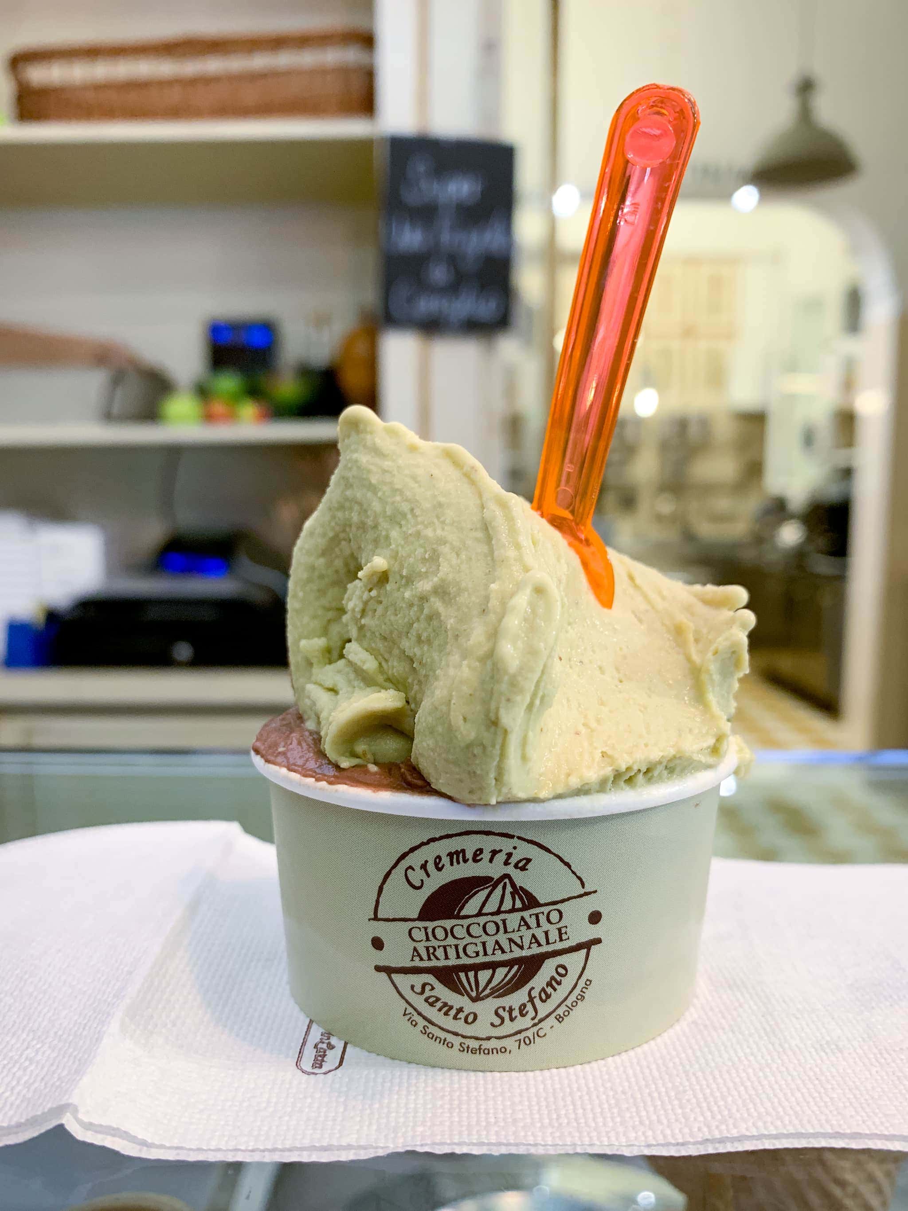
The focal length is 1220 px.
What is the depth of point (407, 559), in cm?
21.7
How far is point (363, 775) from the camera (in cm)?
20.9
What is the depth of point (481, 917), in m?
0.206
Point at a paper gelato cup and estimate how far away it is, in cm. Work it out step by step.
Position in the image: (492, 919)
Edge pixels: (285, 916), (702, 916)
Size in pixels = 702 - 285 = 417 px
Physical size ≈ 7.2 cm
Depth = focal length × physical size / size in pixels = 1220 × 7.2 / 417 = 21.1 cm
